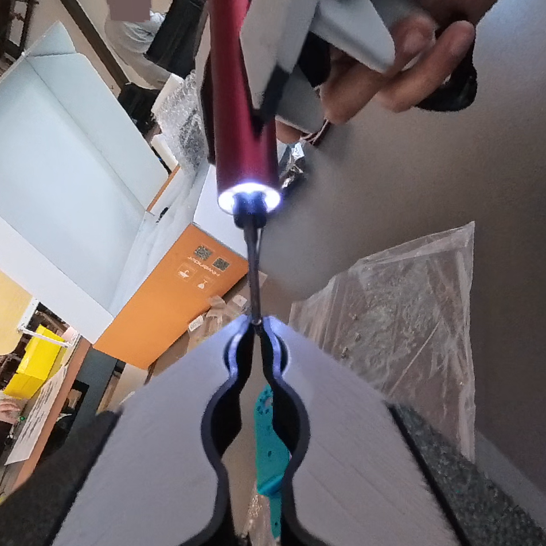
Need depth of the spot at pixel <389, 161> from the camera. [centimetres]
41.3 centimetres

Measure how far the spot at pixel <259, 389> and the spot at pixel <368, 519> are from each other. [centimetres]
31.9 centimetres

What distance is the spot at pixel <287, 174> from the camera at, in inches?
22.2 inches

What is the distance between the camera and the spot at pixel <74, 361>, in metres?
1.315 metres

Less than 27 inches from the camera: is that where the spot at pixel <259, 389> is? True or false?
true

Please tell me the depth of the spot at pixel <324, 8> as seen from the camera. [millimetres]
171 millimetres

